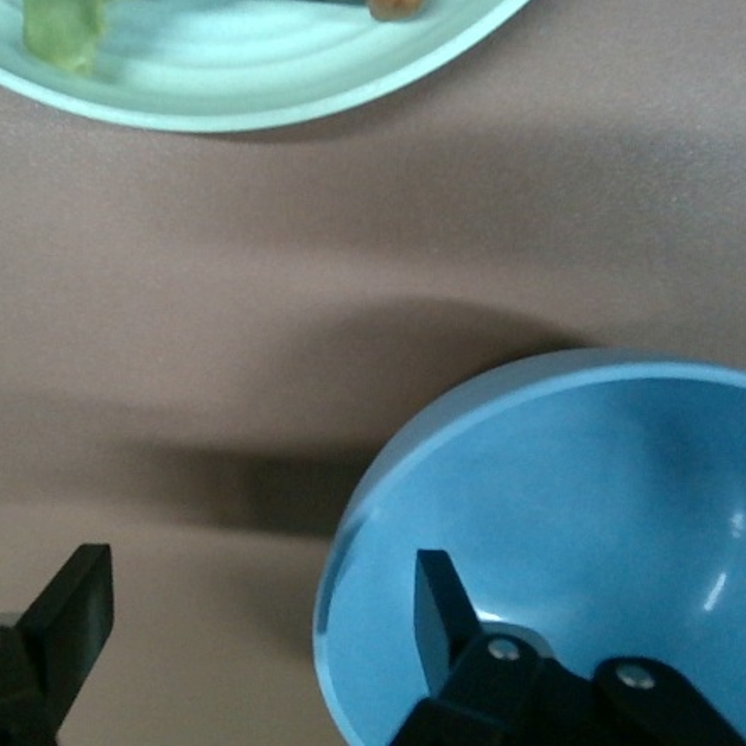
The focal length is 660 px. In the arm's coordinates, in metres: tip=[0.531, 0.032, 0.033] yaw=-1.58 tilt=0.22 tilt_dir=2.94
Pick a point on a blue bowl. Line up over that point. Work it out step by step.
Blue bowl: pixel (621, 510)
Spot straight below the gripper: (276, 509)
Gap right in the image: about 0.102 m
Gap up in the image: about 0.004 m
Image right, in the arm's axes = (cos(yaw), sin(yaw)) = (cos(-1.58), sin(-1.58)) = (-0.009, -1.000)
Image up, in the arm's axes = (-sin(yaw), cos(yaw)) = (1.000, -0.009)
Move = gap right * image right + gap up * image up = 0.102 * (-0.009, -1.000) + 0.004 * (1.000, -0.009) = (0.003, -0.102) m
Target = tip + move = (0.531, 0.032) + (0.003, -0.102) = (0.534, -0.070) m
Distance to move = sqrt(0.003^2 + (-0.102)^2) = 0.102 m
Lined up before the move (within 0.02 m)? 0.102 >= 0.02, so no
